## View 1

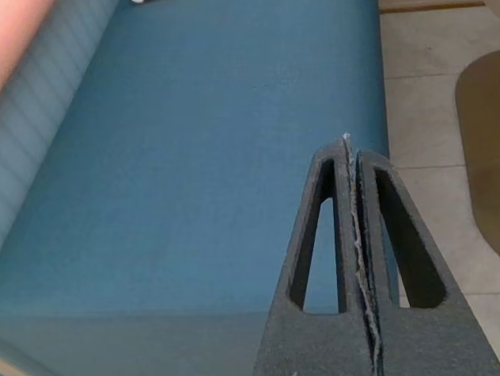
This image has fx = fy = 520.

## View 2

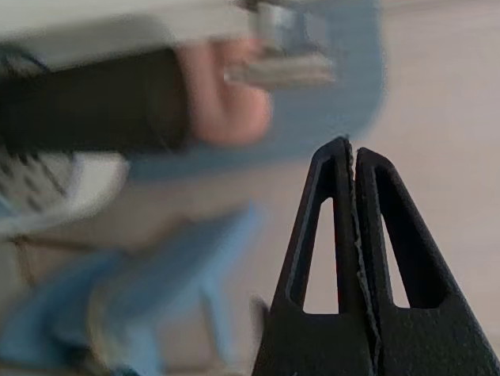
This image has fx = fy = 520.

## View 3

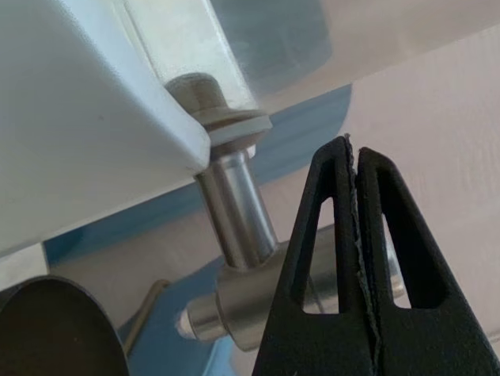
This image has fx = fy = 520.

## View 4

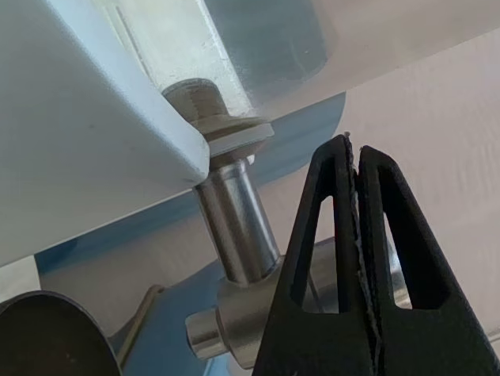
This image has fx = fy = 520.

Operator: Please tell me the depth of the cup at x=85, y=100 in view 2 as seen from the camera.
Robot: 359 mm
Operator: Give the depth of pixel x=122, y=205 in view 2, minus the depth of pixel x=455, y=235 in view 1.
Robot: 485 mm
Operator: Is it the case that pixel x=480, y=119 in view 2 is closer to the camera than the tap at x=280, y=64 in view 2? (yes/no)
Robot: no
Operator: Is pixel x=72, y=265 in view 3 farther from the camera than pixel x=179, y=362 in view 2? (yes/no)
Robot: no
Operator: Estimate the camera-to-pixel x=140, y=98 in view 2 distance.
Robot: 350 mm
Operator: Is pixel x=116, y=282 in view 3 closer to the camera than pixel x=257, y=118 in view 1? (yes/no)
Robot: no
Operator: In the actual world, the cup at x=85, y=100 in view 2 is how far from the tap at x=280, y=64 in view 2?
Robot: 134 mm
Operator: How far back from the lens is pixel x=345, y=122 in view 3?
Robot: 1050 mm
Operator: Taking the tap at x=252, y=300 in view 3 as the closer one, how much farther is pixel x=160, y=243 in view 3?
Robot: 1129 mm
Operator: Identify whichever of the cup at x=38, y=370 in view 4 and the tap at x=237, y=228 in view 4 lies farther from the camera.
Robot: the cup
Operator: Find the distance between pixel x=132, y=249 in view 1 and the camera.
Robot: 648 mm
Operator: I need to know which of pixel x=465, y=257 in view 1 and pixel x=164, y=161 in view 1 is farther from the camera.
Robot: pixel x=465, y=257 in view 1
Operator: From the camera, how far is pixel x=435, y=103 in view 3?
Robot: 1020 mm
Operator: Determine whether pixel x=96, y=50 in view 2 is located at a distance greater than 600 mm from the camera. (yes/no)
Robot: no
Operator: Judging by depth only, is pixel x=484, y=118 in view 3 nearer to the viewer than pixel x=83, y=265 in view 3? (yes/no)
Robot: yes
